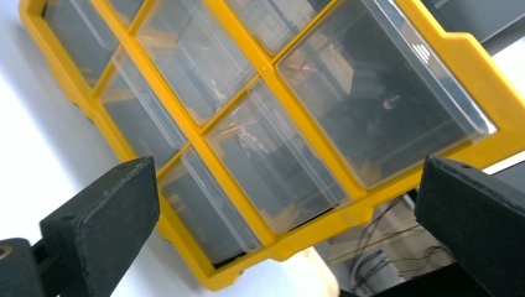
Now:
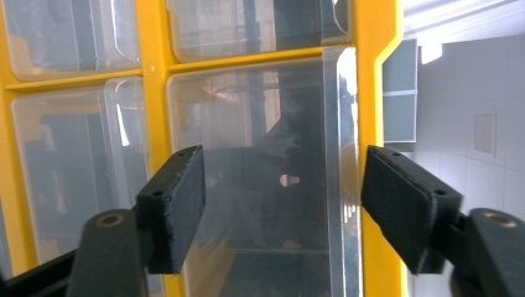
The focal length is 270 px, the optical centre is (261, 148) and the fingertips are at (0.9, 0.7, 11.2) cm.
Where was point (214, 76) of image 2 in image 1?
[290, 55]
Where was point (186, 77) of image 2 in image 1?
[282, 60]
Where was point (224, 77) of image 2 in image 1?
[295, 53]
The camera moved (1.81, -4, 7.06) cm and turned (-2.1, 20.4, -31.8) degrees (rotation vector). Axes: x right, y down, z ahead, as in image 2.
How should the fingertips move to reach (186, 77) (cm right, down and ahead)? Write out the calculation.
Match in image 1: (282, 60)
Lens distortion: small
Corrected for the turn = (282, 60) rotated by (2.1, -20.4, 31.8) degrees = (236, 47)
Disparity in x = 236 - 186 = 50 px
Pixels from centre = 236 - 261 = -25 px
Depth = (focal length * move right - pixels from centre * move ahead) / disparity = (270 * 1.81 - (-25) * 7.06) / 50 = (488.7 - (-176.5)) / 50 = 665.2 / 50 = 13.3 cm
Right of the camera = (x - centre x) * depth / focal length = (186 - 261) * 13.3 / 270 = -3.7 cm
Down from the camera = (y - centre y) * depth / focal length = (77 - 148) * 13.3 / 270 = -3.5 cm
Offset = (right, down, depth) - fingertips = (-3.7, -3.5, 13.3) - (0.9, 0.7, 11.2) = (-4.6, -4.2, 2.1) cm
Would the fingertips close on that exact spot? no
